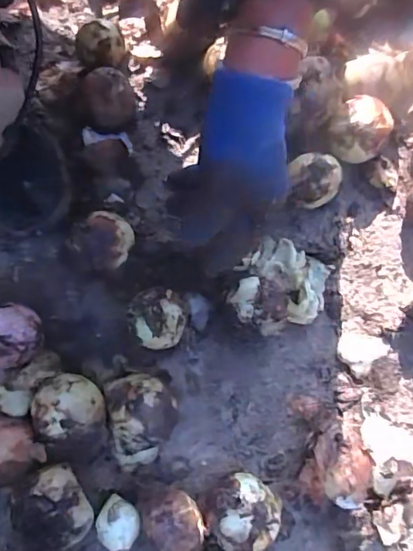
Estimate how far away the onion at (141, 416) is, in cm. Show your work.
Edge pixels: (133, 373), (133, 470)
True size: about 8.9 cm
Size in the image = 470 - 373 = 97 px
Focal length: about 460 px
Distance from the camera = focal length * true size / size in the image = 460 * 8.9 / 97 = 42.2 cm
